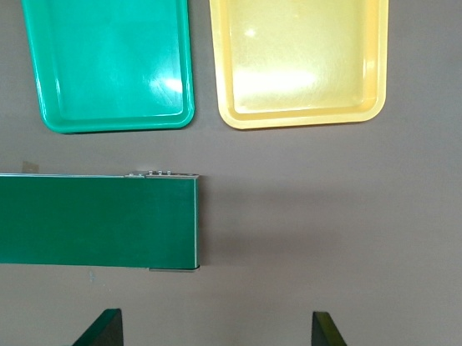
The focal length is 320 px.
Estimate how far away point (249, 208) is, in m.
0.58
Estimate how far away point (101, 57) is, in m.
0.53
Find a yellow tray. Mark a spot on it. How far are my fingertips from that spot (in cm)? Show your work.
Where the fingertips would meet: pixel (220, 318), depth ≈ 16.4 cm
Yellow tray: pixel (300, 62), depth ≈ 52.1 cm
Ahead = object depth − fingertip depth = 52.1 − 16.4 = 35.7 cm
Right of the fingertips ≈ 10.5 cm
Down from the fingertips ≈ -28.6 cm
Straight-line distance = √(ahead² + right² + down²) = √(35.7² + 10.5² + (-28.6)²) = 46.9 cm
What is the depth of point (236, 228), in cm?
58.5
